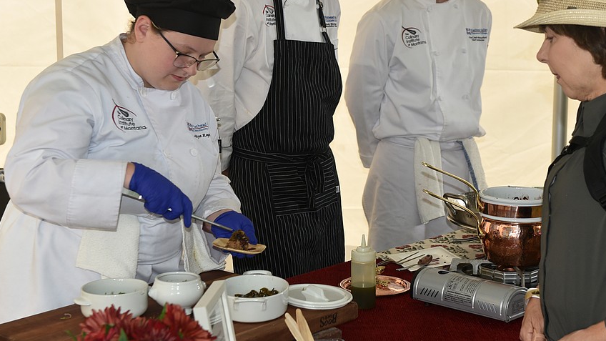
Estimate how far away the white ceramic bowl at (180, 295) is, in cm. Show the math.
Edges: (153, 281), (201, 296)
True span ≈ 10.5 cm
Span in the image = √((201 − 153)² + (296 − 281)²) = 50 px
Focal length ≈ 770 px
Depth = focal length × true span ÷ span in the image = 770 × 10.5 ÷ 50 = 161.7 cm
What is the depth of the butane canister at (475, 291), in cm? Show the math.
Edges: (412, 281), (524, 307)
True span ≈ 29.1 cm
Span in the image = √((524 − 412)² + (307 − 281)²) = 115 px
Depth = focal length × true span ÷ span in the image = 770 × 29.1 ÷ 115 = 194.8 cm
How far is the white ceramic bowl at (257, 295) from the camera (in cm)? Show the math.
Edges: (226, 295), (288, 295)
True span ≈ 13.3 cm
Span in the image = 288 − 226 = 62 px
Depth = focal length × true span ÷ span in the image = 770 × 13.3 ÷ 62 = 165.2 cm
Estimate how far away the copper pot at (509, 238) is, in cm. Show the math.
Edges: (478, 233), (541, 233)
True span ≈ 17.3 cm
Span in the image = 541 − 478 = 63 px
Depth = focal length × true span ÷ span in the image = 770 × 17.3 ÷ 63 = 211.4 cm
